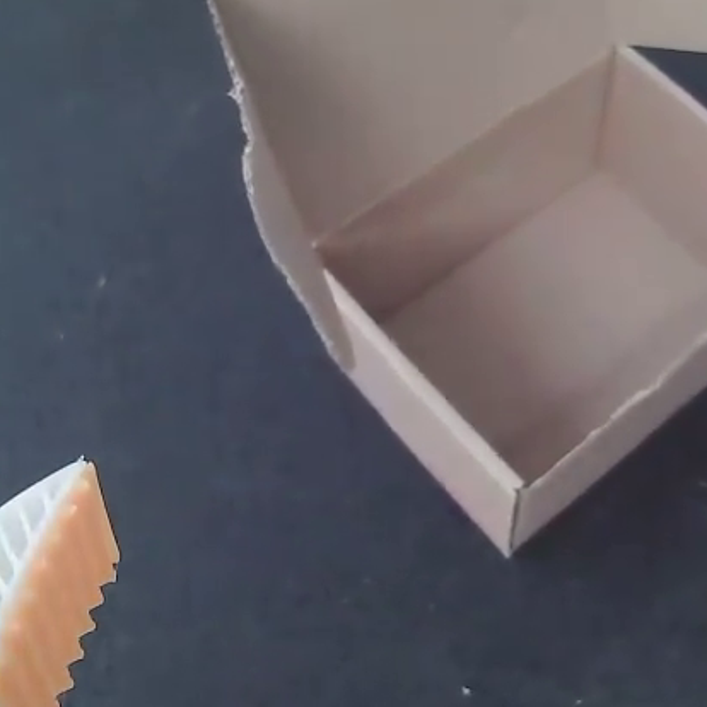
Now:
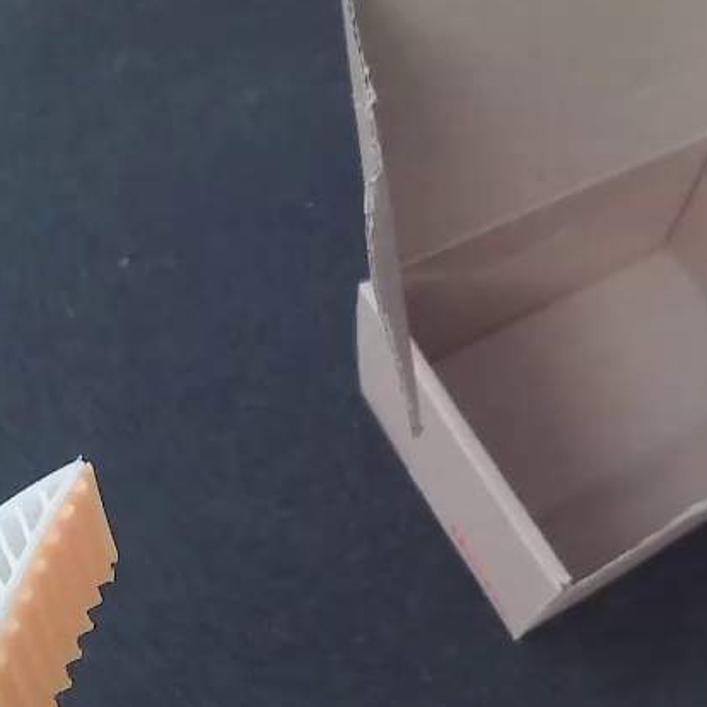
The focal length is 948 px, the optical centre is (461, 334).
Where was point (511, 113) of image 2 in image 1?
[396, 74]
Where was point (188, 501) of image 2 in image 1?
[191, 484]
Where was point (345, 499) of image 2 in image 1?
[331, 455]
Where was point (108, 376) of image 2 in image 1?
[102, 387]
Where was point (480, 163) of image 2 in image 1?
[380, 123]
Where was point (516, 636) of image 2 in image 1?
[507, 553]
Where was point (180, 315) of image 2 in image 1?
[157, 318]
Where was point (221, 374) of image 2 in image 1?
[202, 364]
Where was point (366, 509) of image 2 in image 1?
[351, 461]
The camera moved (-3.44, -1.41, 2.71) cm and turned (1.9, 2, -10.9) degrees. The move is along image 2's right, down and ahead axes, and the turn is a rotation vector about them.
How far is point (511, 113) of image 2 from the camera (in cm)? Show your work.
In image 1: (396, 74)
Lens distortion: too large to triangulate
Estimated depth ~ 30.9 cm
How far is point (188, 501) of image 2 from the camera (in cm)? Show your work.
In image 1: (191, 484)
Lens distortion: too large to triangulate
Estimated depth ~ 37.2 cm
